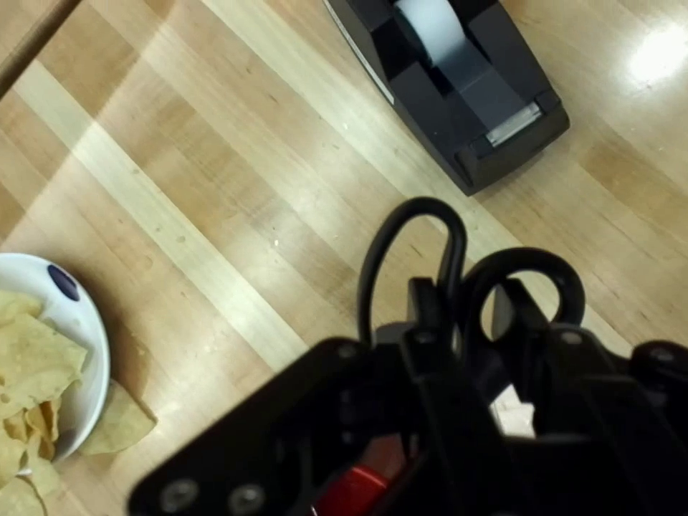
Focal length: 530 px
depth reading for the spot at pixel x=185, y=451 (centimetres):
9.0
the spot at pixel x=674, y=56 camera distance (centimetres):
27.5
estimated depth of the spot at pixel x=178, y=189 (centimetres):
34.8
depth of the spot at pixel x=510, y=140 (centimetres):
23.0
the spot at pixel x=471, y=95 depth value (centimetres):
24.1
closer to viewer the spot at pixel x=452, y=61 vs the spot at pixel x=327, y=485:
spot at pixel x=327, y=485
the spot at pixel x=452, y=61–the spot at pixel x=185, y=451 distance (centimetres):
22.0
